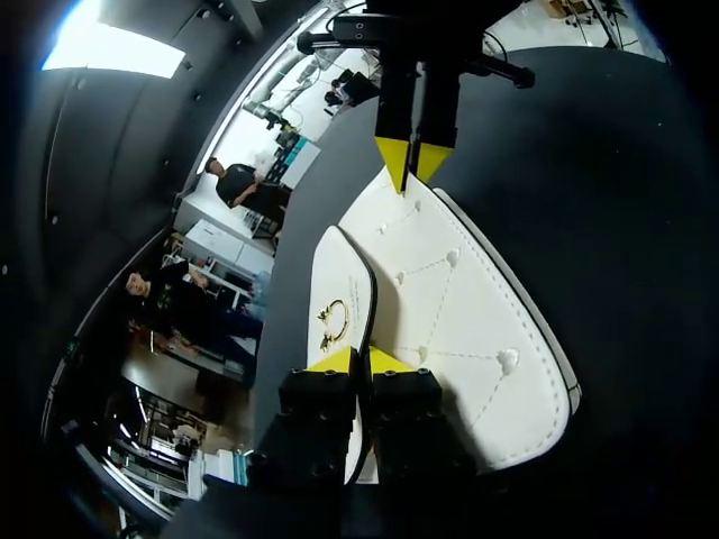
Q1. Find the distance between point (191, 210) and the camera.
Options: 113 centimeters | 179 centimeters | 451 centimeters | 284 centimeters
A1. 451 centimeters

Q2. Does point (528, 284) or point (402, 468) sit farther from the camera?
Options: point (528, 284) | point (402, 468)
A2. point (528, 284)

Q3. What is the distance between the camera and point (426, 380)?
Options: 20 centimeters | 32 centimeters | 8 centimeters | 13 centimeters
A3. 8 centimeters

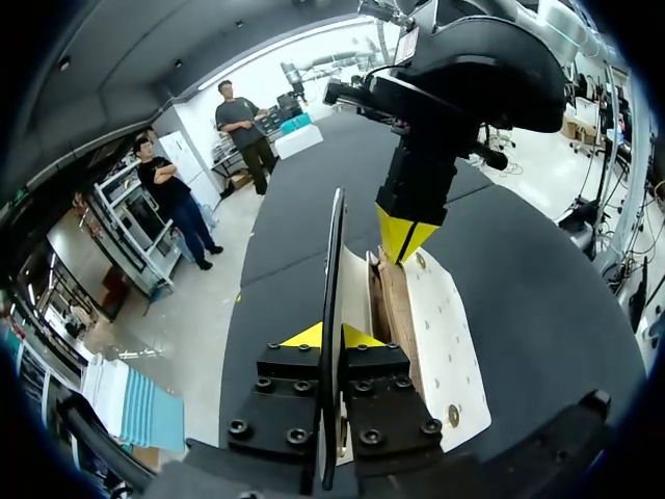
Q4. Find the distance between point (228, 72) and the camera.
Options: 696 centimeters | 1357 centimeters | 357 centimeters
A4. 357 centimeters

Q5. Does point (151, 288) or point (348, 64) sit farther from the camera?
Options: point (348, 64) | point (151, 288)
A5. point (151, 288)

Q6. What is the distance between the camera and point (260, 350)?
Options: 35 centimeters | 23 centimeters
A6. 35 centimeters

